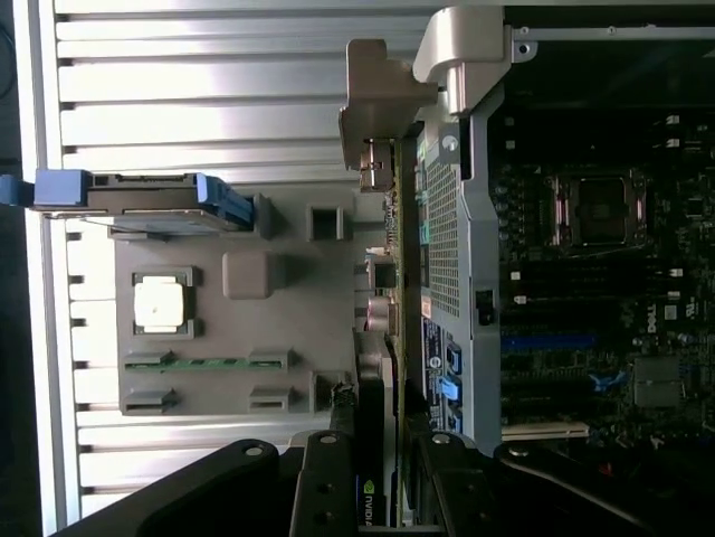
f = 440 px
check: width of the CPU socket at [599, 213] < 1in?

No

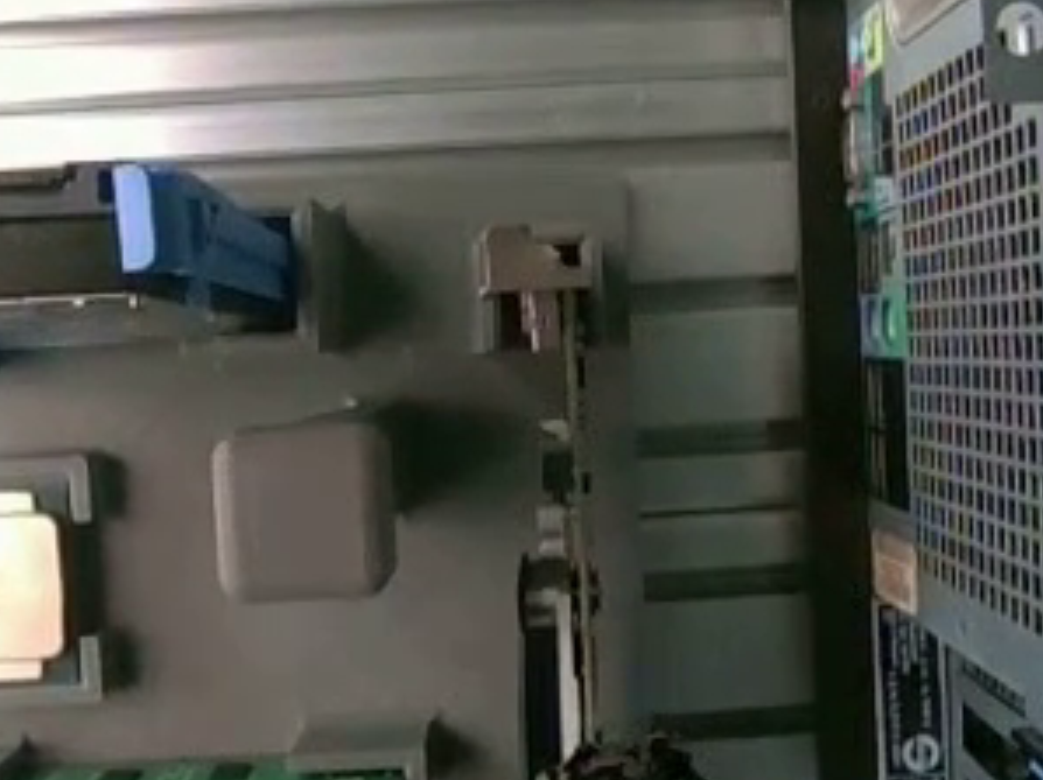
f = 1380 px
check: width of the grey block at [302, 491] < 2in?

Yes

